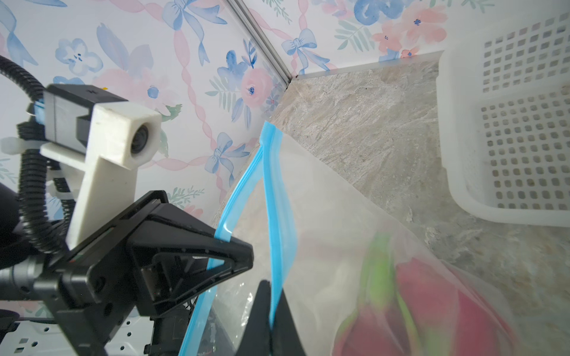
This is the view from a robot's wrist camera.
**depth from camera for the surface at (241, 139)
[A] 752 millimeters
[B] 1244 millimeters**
[A] 752 millimeters

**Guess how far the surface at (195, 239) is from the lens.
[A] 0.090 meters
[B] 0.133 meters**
[B] 0.133 meters

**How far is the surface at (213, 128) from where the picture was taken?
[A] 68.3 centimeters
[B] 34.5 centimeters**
[A] 68.3 centimeters

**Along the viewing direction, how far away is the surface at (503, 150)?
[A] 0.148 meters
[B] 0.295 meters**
[B] 0.295 meters

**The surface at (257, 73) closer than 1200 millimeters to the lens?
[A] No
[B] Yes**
[B] Yes

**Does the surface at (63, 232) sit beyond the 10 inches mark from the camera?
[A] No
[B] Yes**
[A] No

